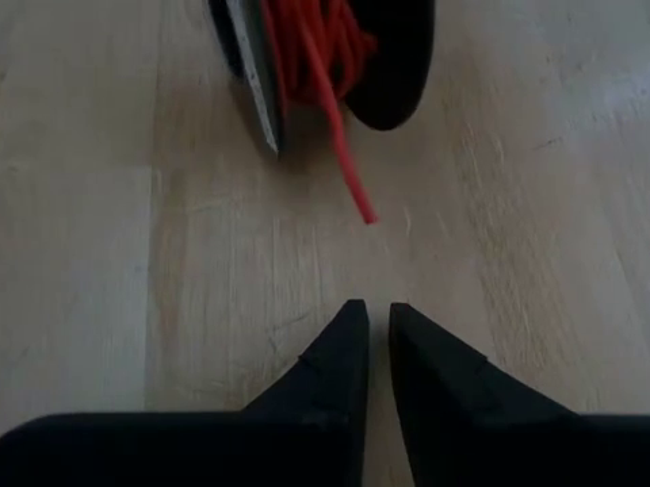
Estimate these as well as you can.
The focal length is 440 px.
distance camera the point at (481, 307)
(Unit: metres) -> It's roughly 0.115 m from the lens.
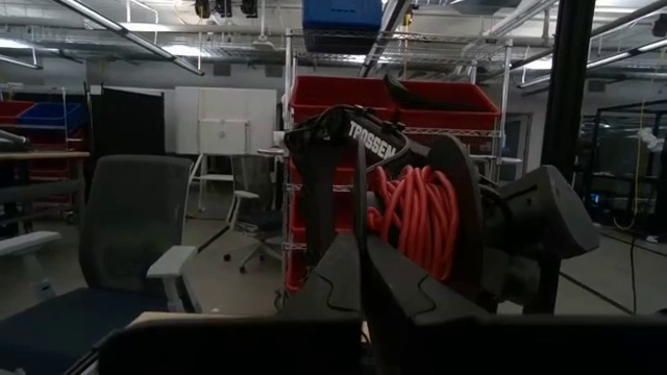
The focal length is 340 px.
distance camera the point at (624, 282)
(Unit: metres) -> It's roughly 3.063 m from the lens.
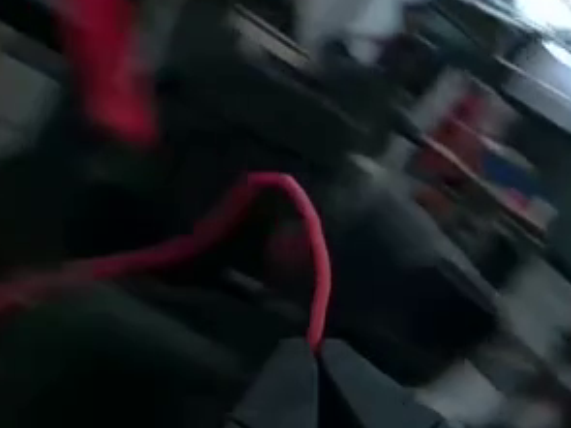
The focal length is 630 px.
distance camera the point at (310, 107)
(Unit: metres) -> It's roughly 0.199 m from the lens.
